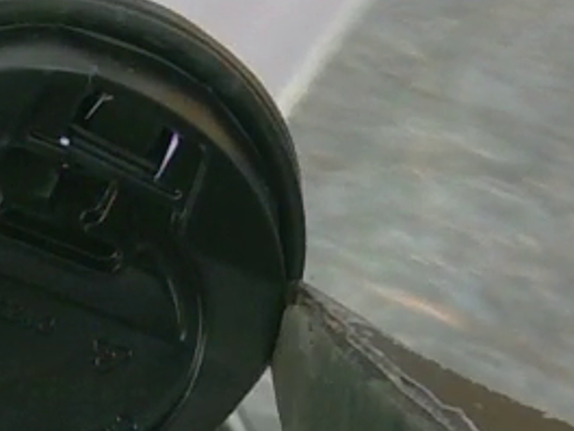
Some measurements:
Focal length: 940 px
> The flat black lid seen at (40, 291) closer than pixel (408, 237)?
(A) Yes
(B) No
(A)
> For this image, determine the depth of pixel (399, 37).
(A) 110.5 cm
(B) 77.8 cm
(B)
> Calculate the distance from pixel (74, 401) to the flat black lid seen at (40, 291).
2.1 cm.
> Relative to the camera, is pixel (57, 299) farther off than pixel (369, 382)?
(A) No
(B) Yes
(B)
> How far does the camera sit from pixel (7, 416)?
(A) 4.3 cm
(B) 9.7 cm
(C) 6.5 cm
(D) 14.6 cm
(D)
